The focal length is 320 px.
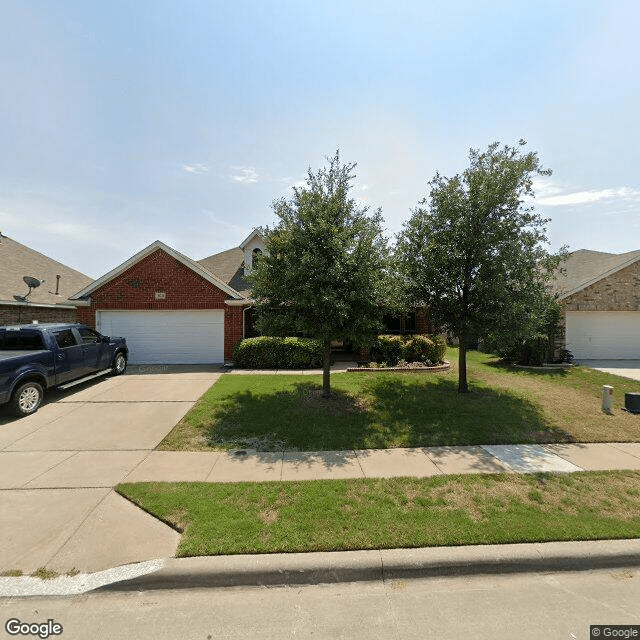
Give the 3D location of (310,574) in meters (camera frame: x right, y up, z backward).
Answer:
(-0.09, -2.41, -3.05)

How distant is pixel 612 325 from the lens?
15.3 meters

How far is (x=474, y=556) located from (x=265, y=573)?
2.05 meters

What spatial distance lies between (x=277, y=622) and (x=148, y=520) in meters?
2.00

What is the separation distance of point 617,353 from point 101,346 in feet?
71.3

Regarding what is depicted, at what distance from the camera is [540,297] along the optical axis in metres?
8.05

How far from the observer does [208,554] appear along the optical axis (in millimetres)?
3154

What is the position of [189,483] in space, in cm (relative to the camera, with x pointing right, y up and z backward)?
(-182, -228, -448)

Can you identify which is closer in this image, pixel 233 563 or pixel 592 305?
pixel 233 563

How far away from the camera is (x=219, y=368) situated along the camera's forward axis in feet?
41.2

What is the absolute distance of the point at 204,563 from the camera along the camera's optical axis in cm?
306

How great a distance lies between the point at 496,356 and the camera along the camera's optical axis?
53.2 feet

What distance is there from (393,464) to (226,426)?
3.49m

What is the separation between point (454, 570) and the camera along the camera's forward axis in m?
3.13

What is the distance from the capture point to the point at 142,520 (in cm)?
373

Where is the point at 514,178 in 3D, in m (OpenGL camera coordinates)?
(4.83, 3.51, -7.99)

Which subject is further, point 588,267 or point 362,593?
point 588,267

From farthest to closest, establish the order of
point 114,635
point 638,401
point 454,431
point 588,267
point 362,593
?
1. point 588,267
2. point 638,401
3. point 454,431
4. point 362,593
5. point 114,635

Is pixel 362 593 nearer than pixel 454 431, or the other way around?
pixel 362 593

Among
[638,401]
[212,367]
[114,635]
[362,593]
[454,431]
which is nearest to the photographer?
[114,635]

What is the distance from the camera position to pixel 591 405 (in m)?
8.41

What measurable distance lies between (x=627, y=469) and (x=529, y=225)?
222 inches

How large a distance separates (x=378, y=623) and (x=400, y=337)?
11058mm
